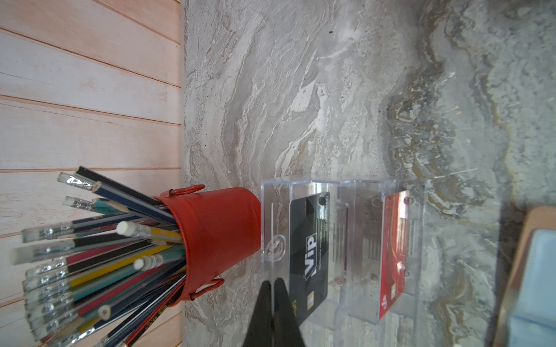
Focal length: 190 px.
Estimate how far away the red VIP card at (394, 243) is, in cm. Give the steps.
True size ~ 8.5 cm
Edges: (391, 305), (397, 193)
Size in the image = sqrt((397 - 391)**2 + (305 - 193)**2) = 112 px
Depth = focal length * true size / size in the image = 190 * 8.5 / 112 = 14.4 cm
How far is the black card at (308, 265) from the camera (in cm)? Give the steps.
True size ~ 8.5 cm
Edges: (308, 316), (309, 196)
Size in the image = sqrt((309 - 308)**2 + (316 - 196)**2) = 120 px
Depth = focal length * true size / size in the image = 190 * 8.5 / 120 = 13.5 cm
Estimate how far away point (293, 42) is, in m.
0.219
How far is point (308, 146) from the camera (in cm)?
21.7
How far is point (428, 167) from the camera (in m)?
0.162
